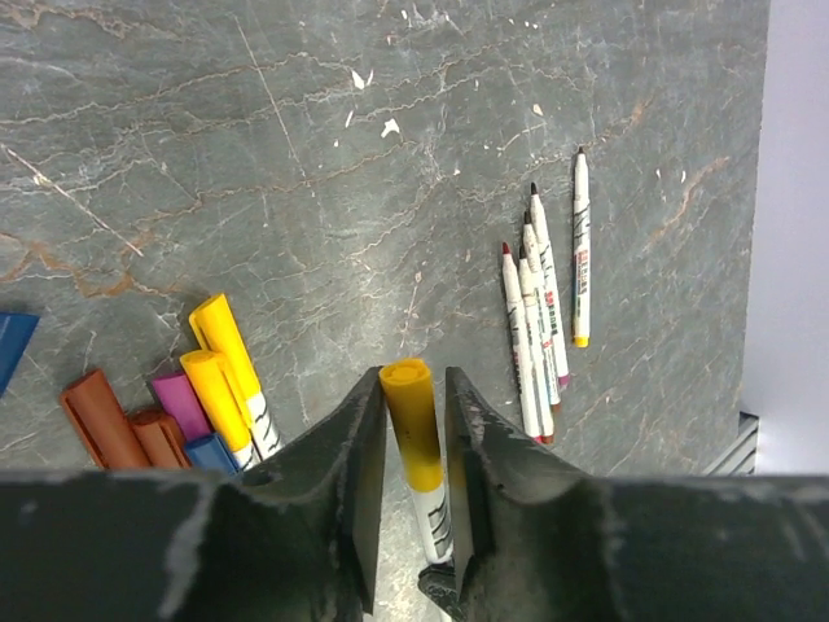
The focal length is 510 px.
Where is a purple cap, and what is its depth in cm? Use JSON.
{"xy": [174, 389], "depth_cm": 17.9}
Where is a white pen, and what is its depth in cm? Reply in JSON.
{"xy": [583, 184], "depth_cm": 32.9}
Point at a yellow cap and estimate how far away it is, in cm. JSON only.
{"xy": [404, 379], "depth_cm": 12.3}
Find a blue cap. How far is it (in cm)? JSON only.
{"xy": [16, 324], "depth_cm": 14.7}
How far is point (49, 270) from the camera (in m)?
0.159
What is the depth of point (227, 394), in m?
0.188
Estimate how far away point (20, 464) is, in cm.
16.1
